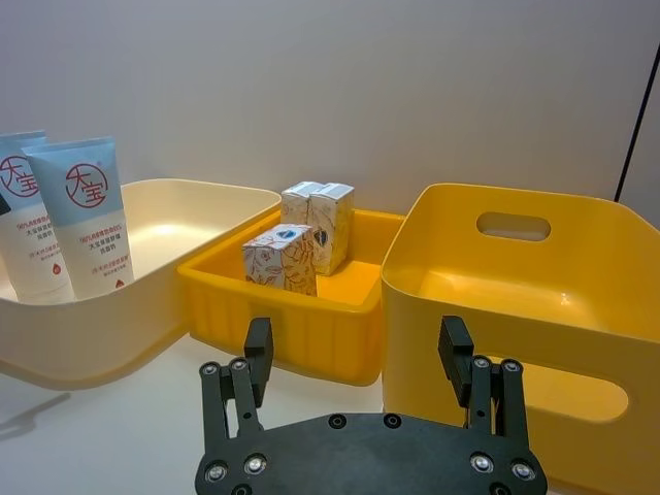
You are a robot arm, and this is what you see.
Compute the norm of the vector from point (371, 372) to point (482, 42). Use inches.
13.8 inches.

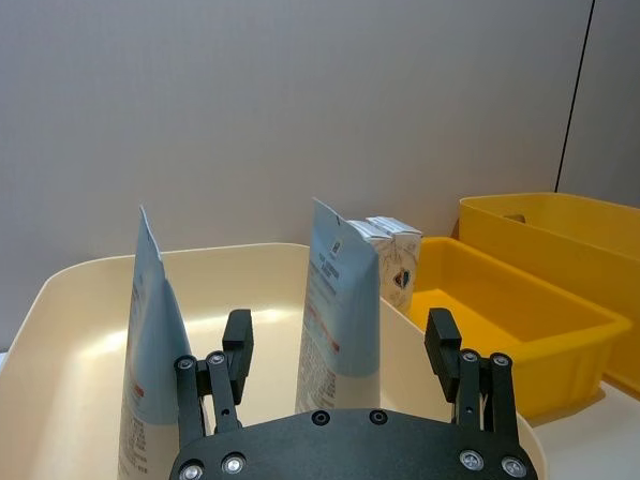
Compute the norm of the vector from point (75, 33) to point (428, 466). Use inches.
15.3 inches.

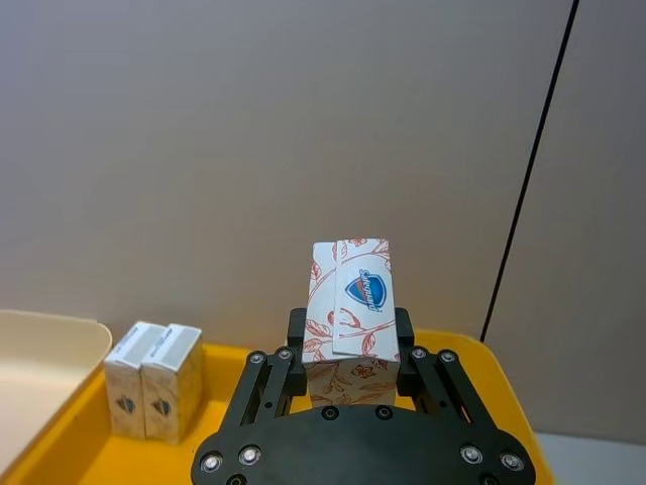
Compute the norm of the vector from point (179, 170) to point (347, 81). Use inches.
6.6 inches.

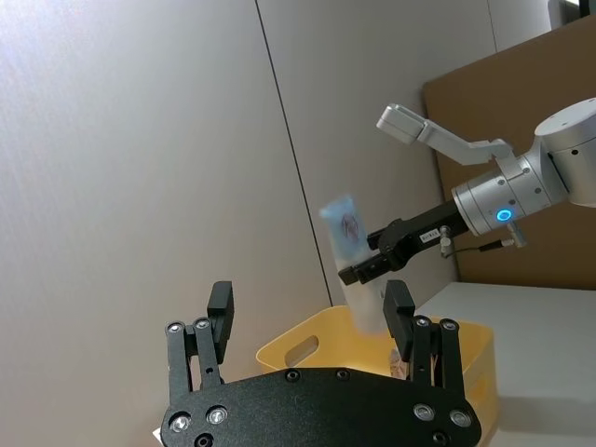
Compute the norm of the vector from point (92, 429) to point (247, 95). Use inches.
19.7 inches.

